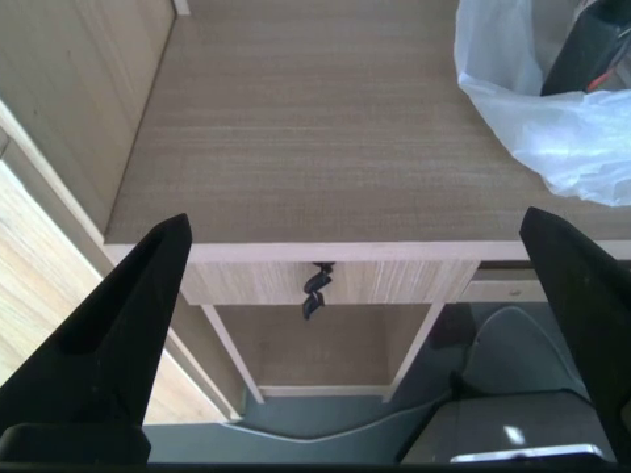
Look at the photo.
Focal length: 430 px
How far is the spot at column 341, row 53 from where the picture was taken?
Answer:
around 448mm
In terms of depth, which comes first from the camera: the spot at column 333, row 421 or the small black latch at column 313, row 289?
Answer:
the small black latch at column 313, row 289
How long would a straight line from the small black latch at column 313, row 289 to the dark bottle at column 604, row 45 be?
Answer:
around 286mm
Identify the one closer to the camera: the dark bottle at column 604, row 45 or the spot at column 192, row 421.
Answer:
the dark bottle at column 604, row 45
